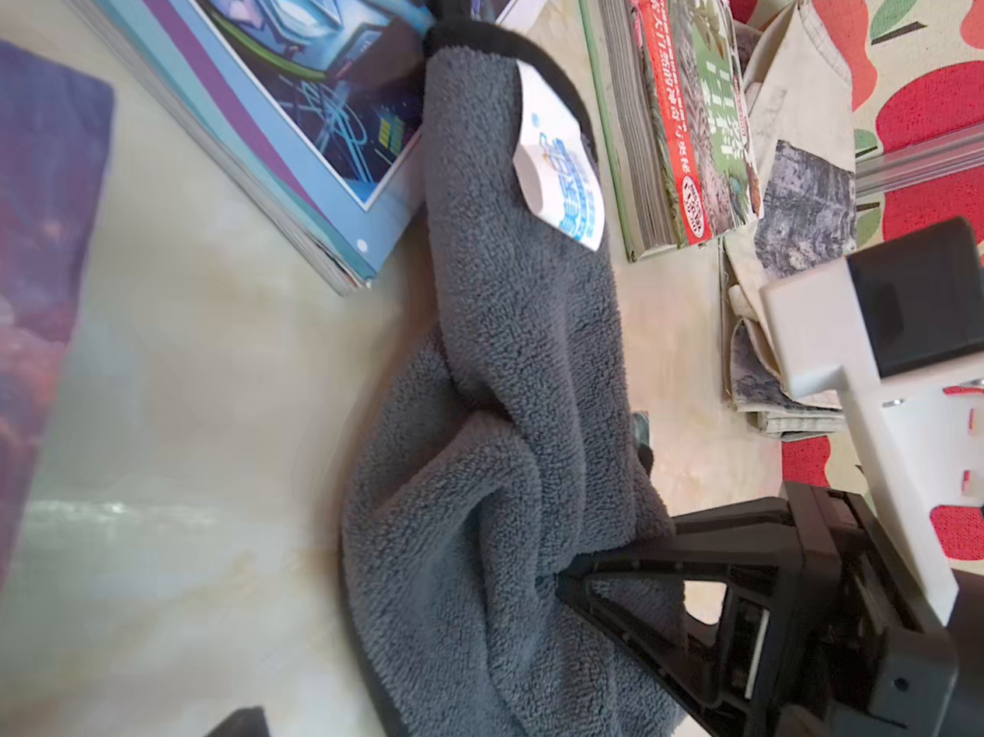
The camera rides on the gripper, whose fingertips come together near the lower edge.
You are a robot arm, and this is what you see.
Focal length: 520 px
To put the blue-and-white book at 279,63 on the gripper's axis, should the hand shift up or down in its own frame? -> Up.
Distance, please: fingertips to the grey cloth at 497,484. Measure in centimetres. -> 6.1 cm.
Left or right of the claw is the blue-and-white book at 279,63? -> Left.
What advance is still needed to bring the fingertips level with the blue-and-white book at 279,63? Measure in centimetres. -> 10.5 cm.
